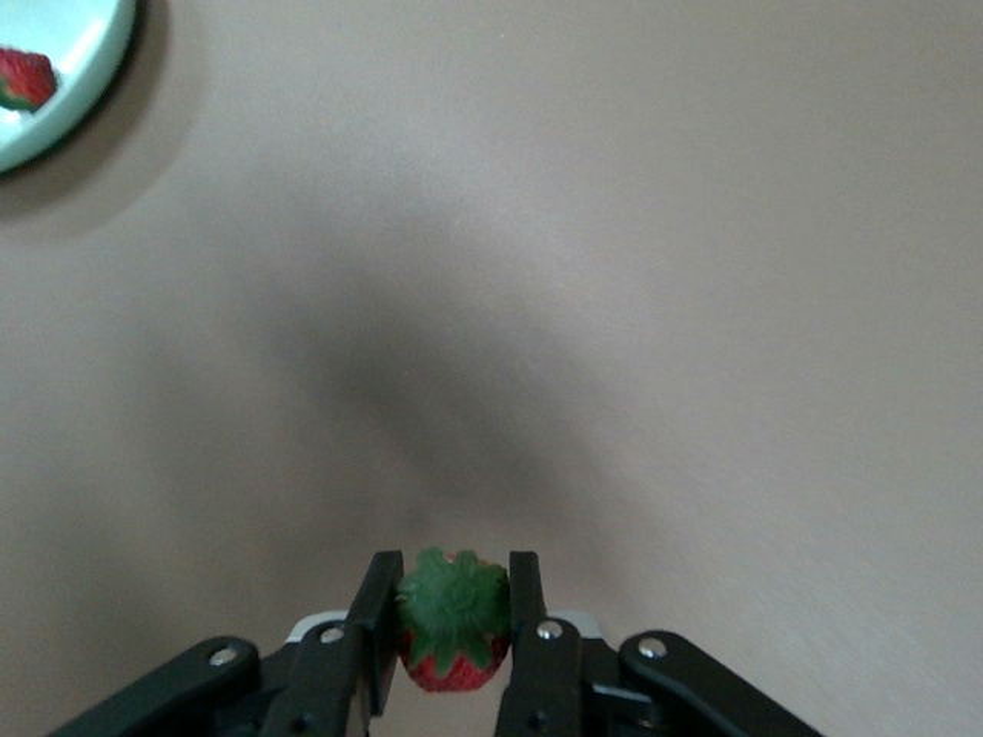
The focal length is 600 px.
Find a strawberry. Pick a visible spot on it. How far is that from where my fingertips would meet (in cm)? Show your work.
Where the fingertips would meet: pixel (456, 587), depth: about 16.4 cm
Strawberry: pixel (453, 630), depth: about 13.3 cm
Forward = object depth - fingertip depth = 13.3 - 16.4 = -3.1 cm
Right of the fingertips: about 0.1 cm
Down from the fingertips: about -0.2 cm
Distance = sqrt(forward^2 + right^2 + down^2) = sqrt((-3.1)^2 + 0.1^2 + (-0.2)^2) = 3.1 cm
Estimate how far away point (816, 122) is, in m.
0.236
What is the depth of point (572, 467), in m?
0.226
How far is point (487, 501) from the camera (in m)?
0.230
